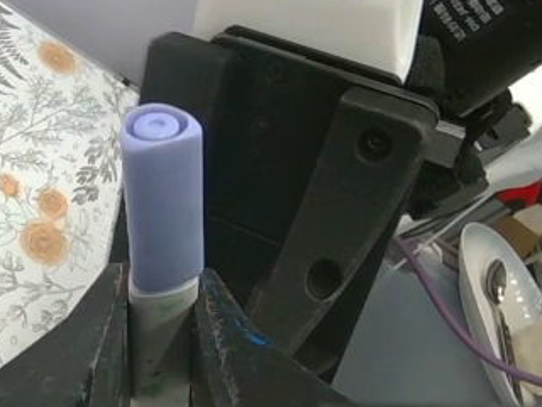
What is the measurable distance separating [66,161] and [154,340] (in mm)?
475

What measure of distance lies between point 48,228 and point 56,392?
18.31 inches

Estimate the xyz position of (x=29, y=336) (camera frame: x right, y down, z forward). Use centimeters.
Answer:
(-17.2, 9.5, 45.4)

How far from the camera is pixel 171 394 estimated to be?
0.130 m

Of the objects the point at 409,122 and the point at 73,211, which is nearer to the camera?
the point at 409,122

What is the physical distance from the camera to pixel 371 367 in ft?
2.290

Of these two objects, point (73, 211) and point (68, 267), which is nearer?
point (68, 267)

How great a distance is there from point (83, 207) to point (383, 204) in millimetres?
436

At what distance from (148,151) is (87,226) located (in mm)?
466

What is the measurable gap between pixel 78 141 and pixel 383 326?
15.18 inches

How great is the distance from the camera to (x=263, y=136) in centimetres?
17.6

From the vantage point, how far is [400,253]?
83.5 centimetres

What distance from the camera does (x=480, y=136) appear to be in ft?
0.993

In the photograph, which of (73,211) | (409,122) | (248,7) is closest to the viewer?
(409,122)

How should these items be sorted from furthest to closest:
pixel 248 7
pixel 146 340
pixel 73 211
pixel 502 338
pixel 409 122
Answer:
pixel 502 338 → pixel 73 211 → pixel 248 7 → pixel 409 122 → pixel 146 340

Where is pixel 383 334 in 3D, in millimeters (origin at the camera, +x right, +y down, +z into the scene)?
(118, 141, 741)

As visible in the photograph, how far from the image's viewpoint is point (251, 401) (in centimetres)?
7.6

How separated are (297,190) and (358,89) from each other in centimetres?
3.2

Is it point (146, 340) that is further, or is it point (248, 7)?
point (248, 7)

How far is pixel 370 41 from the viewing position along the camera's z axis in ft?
0.558

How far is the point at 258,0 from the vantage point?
174 mm

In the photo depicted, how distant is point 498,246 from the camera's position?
0.963 meters

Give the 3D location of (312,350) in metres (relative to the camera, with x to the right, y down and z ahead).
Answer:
(0.011, 0.041, 0.190)
